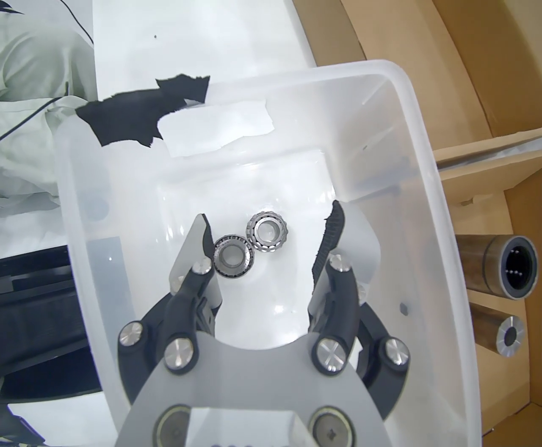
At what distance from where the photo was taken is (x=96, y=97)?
0.378 meters

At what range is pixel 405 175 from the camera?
0.121 m

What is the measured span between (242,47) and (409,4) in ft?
0.738

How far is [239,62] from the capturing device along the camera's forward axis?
20.6cm

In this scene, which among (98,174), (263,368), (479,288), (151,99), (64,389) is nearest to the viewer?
(263,368)

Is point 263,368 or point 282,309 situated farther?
point 282,309

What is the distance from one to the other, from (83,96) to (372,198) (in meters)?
0.519

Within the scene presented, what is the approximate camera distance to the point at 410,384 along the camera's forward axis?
0.147 metres

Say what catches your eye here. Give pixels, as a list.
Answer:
- clear plastic bin (424, 139)

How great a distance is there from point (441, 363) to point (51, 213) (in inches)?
24.04

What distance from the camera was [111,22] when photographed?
0.200 metres

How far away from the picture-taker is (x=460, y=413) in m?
0.104

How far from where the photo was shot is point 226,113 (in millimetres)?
117

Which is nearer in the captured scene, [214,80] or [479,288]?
[479,288]

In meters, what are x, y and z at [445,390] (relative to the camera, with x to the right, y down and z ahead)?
(0.119, 0.114, 0.115)

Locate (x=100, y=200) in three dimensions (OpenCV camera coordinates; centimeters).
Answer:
(-9.4, -0.8, 11.4)

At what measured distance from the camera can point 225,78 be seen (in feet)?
0.667

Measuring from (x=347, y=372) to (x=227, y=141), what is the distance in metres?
0.148
